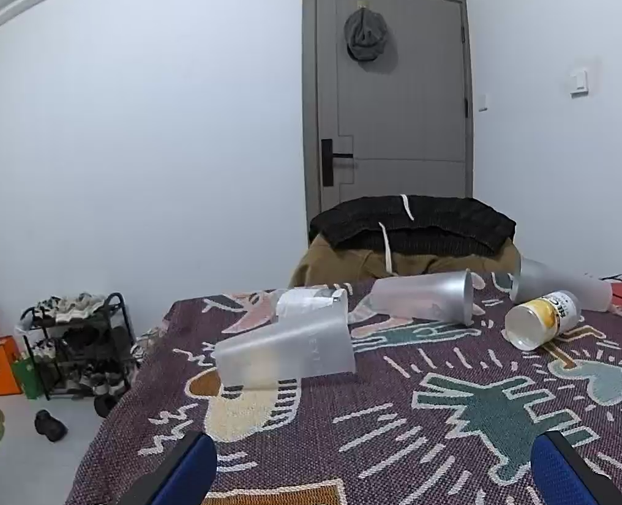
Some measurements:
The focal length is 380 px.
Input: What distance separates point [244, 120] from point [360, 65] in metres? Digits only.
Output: 0.6
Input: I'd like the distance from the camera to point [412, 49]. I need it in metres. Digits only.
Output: 1.7
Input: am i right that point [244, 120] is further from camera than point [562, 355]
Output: yes
